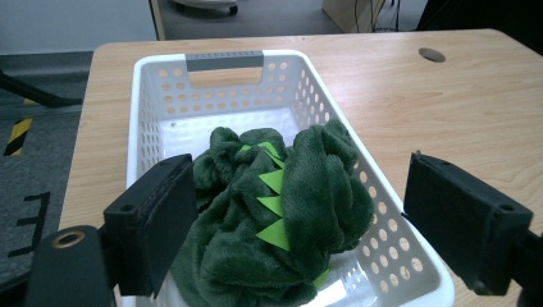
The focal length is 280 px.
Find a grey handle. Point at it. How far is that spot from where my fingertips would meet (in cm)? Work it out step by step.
Where the fingertips would meet: at (295, 172), depth ≈ 11.4 cm
Grey handle: at (240, 59), depth ≈ 28.7 cm
Forward = object depth − fingertip depth = 28.7 − 11.4 = 17.3 cm
Right of the fingertips ≈ -4.2 cm
Down from the fingertips ≈ -10.5 cm
Total distance = √(forward² + right² + down²) = √(17.3² + (-4.2)² + (-10.5)²) = 20.7 cm
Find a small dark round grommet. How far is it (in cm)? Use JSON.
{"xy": [428, 54], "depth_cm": 49.4}
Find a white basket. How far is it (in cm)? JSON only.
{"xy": [391, 273], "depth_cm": 20.0}
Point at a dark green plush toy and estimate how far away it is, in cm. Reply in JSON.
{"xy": [286, 207], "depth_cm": 15.7}
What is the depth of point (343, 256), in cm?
23.5
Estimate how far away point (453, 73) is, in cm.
46.1
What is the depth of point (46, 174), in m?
0.93
